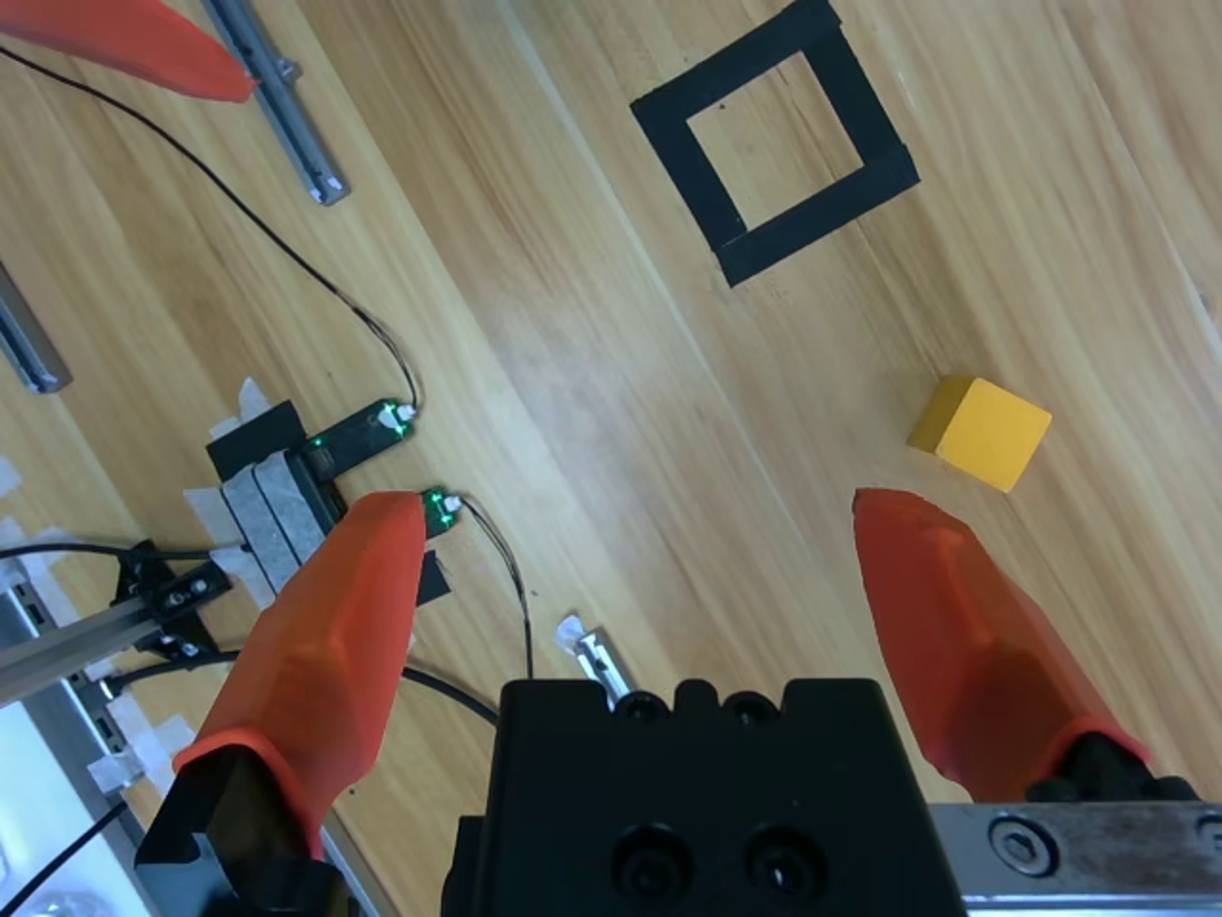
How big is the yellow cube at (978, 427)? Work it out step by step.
Real size ≈ 5.0 cm
Edge pixels: (931, 404), (1031, 454)
Apparent size = √((1031 - 931)² + (454 - 404)²) = 112 px
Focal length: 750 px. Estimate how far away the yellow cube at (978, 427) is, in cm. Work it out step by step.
Distance from the camera = focal length · real size / apparent size = 750 · 5.0 / 112 = 33.5 cm
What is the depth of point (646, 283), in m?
0.373
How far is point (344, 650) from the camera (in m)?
0.103
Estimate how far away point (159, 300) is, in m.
0.395
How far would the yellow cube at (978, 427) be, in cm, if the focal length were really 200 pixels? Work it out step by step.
Distance from the camera = focal length · real size / apparent size = 200 · 5.0 / 112 = 8.9 cm
